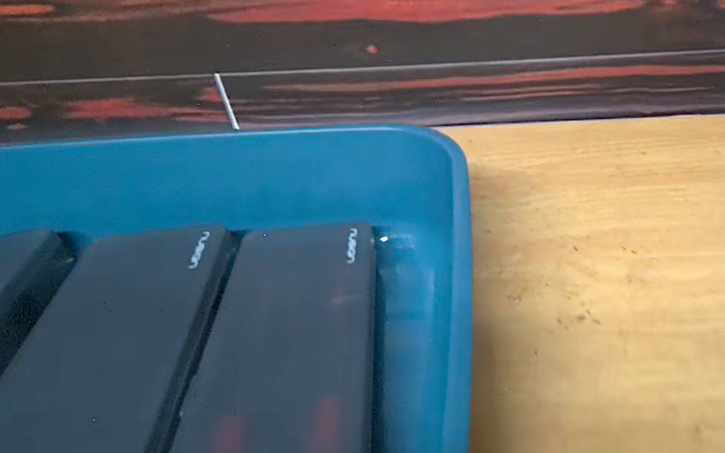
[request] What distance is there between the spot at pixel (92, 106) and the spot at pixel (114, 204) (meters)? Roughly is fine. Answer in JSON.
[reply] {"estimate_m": 0.23}
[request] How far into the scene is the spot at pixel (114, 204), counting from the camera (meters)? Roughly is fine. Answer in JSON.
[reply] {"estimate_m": 0.36}
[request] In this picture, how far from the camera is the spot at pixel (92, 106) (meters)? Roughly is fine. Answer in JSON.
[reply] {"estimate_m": 0.55}
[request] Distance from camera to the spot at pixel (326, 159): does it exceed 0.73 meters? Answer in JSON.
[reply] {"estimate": false}
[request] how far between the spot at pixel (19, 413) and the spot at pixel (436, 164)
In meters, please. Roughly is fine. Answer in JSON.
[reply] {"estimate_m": 0.19}
